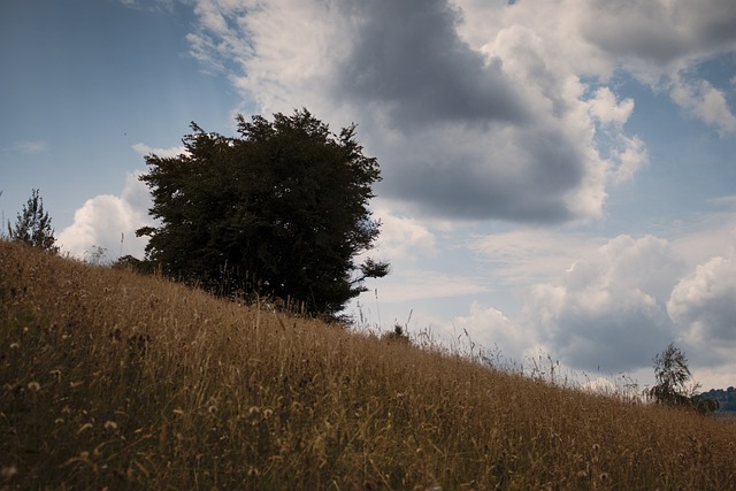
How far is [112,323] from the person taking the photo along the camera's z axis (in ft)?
18.0

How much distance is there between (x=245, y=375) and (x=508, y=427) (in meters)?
3.39

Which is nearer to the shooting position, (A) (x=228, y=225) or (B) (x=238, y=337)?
(B) (x=238, y=337)

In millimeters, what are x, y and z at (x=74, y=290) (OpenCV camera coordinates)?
(-3778, 577, 6691)

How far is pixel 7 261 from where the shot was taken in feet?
25.8

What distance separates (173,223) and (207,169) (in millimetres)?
2585

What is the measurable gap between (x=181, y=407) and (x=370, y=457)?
1.60m

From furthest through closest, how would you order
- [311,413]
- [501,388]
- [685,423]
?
1. [685,423]
2. [501,388]
3. [311,413]

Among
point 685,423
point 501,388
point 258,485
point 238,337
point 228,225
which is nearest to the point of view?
point 258,485

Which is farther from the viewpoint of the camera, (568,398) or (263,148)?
(263,148)

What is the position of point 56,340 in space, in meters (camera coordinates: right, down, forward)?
(-2.83, 0.87, 4.73)

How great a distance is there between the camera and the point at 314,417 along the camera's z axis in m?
4.91

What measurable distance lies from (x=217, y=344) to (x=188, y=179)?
623 inches

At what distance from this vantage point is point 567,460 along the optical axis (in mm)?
5703

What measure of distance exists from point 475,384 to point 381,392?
2.29 metres

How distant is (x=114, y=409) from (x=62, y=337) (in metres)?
0.89

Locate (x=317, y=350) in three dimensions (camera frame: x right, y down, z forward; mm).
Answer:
(-641, 1340, 6664)

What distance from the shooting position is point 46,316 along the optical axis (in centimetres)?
496

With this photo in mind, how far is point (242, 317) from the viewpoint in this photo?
24.4ft

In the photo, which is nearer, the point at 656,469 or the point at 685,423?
the point at 656,469

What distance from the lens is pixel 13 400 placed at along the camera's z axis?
3.62 meters

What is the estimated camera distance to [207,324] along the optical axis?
676cm

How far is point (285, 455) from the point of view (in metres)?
3.96
